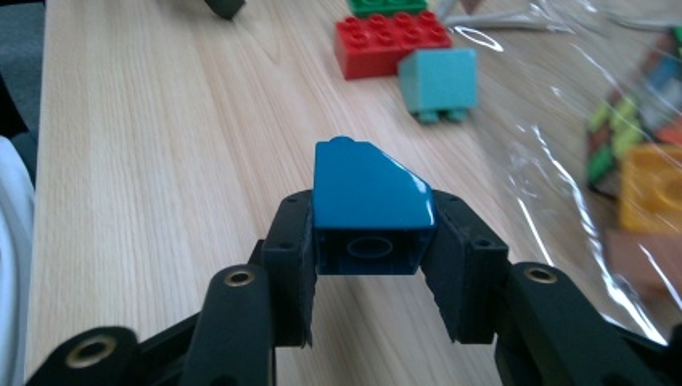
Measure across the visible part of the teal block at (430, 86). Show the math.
Physical size ≈ 3.9 cm
Opposite edges: (400, 88), (474, 84)
Size in pixels = √((474 - 400)² + (88 - 84)²) = 74 px
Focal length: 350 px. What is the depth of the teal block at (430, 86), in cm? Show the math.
Distance = focal length · physical size / size in pixels = 350 · 3.9 / 74 = 18.4 cm
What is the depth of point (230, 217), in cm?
15.0
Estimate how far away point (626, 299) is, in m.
0.140
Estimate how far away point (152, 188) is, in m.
0.156
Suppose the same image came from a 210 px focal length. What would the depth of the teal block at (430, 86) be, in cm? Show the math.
Distance = focal length · physical size / size in pixels = 210 · 3.9 / 74 = 11.1 cm
